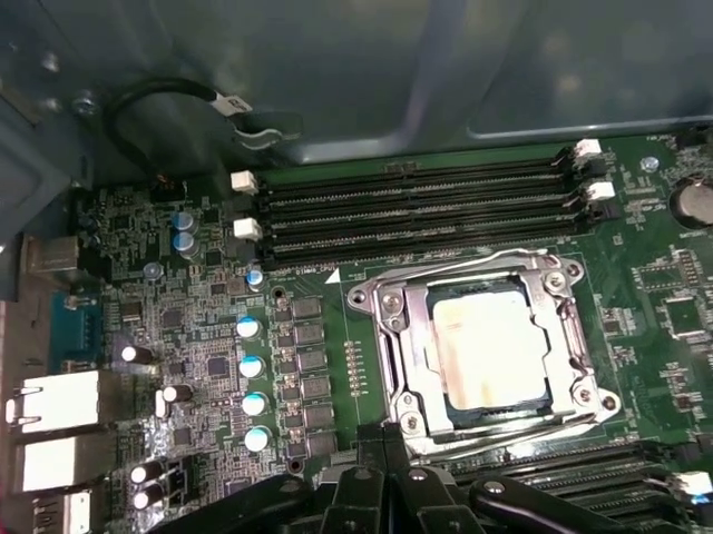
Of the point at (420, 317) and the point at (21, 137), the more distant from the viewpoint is the point at (420, 317).
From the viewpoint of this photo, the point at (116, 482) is 157 mm away.
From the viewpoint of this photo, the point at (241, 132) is 171 mm away.
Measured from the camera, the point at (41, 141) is 125 mm away.
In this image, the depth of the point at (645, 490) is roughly 165 mm.
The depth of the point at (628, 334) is 185 mm.
